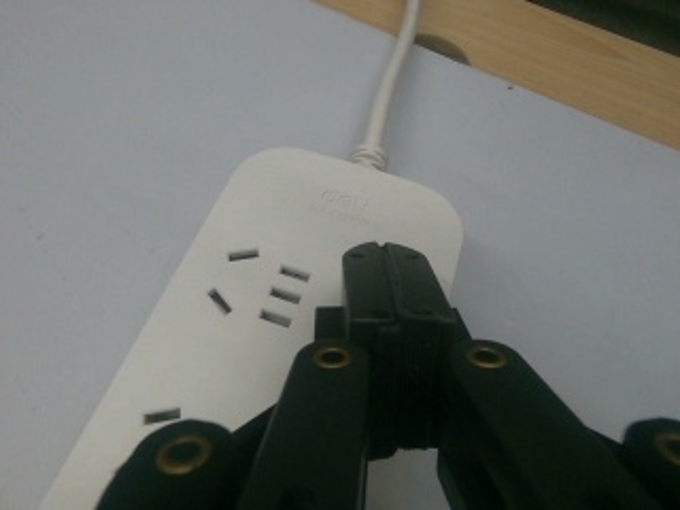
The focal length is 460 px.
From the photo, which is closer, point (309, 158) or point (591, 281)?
point (309, 158)

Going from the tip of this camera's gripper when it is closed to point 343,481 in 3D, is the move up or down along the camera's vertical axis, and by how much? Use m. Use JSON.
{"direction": "down", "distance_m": 0.018}

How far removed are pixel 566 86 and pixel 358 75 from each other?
11.2 centimetres

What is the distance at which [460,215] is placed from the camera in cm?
16.9

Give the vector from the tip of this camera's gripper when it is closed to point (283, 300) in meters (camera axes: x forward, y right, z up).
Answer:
(0.000, -0.020, -0.005)

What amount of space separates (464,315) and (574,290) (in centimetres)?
4.1

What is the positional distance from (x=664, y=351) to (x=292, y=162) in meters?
0.132

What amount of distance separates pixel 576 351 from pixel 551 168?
0.244ft

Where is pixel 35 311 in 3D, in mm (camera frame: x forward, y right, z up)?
(140, -94, -17)

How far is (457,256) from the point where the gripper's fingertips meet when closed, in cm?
2.9

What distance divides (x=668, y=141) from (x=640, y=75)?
0.148 feet

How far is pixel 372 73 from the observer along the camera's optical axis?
0.202 metres

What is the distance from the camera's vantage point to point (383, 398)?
77mm

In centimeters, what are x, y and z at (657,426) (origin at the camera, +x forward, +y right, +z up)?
(5.9, 4.0, -2.2)

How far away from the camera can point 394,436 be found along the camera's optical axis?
0.256ft

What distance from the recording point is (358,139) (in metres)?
0.184

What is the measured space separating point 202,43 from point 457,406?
0.646ft

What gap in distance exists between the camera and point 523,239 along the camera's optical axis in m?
0.167

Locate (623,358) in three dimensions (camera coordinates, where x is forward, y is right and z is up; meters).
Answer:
(0.148, 0.090, -0.033)

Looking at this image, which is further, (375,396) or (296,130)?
(296,130)

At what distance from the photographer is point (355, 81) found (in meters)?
0.199

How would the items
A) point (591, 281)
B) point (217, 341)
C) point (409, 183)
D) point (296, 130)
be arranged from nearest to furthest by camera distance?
point (217, 341) → point (409, 183) → point (591, 281) → point (296, 130)

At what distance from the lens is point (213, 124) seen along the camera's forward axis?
0.182 metres

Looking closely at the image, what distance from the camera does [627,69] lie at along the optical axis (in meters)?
0.245

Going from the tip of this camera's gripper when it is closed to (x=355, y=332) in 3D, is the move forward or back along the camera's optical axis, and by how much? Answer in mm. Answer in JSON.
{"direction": "back", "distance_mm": 37}

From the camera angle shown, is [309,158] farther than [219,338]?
Yes

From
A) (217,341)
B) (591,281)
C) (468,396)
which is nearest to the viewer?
(468,396)
